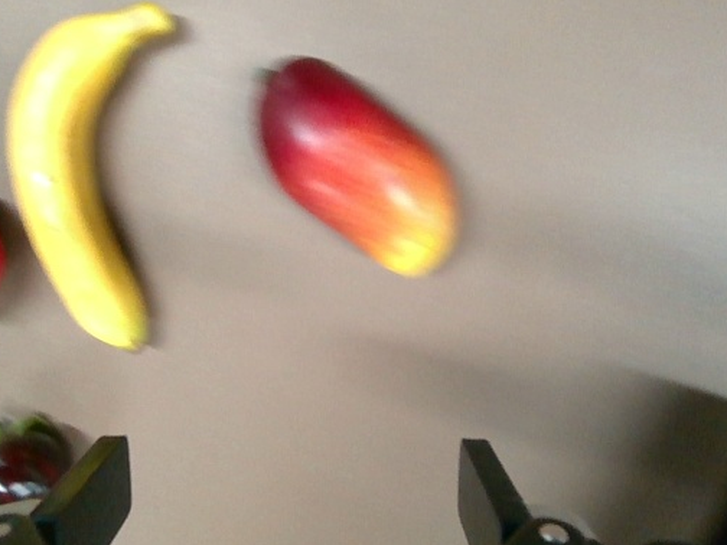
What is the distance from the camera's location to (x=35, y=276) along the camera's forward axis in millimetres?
337

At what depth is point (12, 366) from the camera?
35.1 centimetres

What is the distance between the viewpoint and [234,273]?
324 mm

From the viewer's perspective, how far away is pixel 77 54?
0.276 meters

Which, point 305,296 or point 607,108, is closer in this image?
point 607,108

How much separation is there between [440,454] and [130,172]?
247mm

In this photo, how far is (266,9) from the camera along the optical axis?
292 mm

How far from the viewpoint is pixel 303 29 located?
0.958ft

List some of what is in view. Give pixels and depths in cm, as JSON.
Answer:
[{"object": "small dark fruit", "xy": [15, 463], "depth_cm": 31.7}, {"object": "mango-like fruit", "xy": [361, 165], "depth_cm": 25.1}, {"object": "banana", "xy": [65, 199], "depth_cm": 28.9}]

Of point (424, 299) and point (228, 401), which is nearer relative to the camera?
point (424, 299)

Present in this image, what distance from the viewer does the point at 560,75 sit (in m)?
0.286

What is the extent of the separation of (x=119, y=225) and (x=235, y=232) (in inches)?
2.87

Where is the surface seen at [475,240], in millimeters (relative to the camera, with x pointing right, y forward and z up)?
(60, 307, 18)

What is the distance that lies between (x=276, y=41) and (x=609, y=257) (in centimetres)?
21.2

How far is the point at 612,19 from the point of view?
278 mm

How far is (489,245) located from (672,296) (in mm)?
99

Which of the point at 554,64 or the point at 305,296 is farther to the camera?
the point at 305,296

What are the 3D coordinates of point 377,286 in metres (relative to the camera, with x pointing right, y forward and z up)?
(0.007, 0.318, -0.008)
